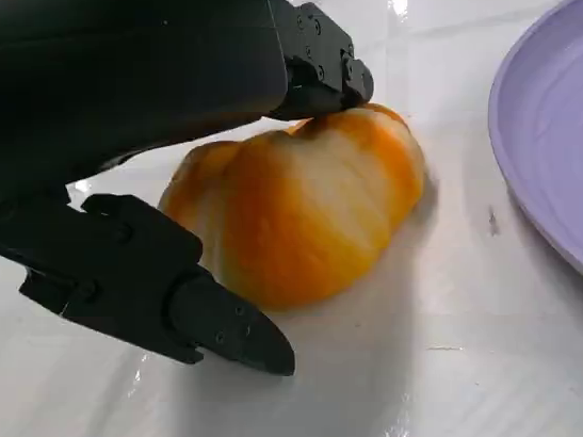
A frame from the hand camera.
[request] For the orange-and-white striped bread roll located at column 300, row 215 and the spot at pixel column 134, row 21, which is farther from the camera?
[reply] orange-and-white striped bread roll located at column 300, row 215
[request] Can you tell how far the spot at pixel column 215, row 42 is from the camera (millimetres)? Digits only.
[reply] 73
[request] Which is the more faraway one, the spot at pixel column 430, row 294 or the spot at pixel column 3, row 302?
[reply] spot at pixel column 3, row 302
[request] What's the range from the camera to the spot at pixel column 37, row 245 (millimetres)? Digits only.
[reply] 74
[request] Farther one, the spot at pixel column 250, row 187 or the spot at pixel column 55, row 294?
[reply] spot at pixel column 250, row 187
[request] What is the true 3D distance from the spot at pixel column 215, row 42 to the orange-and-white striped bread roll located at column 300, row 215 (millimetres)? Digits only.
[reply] 61
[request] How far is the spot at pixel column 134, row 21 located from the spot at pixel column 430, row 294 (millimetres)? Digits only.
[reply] 115
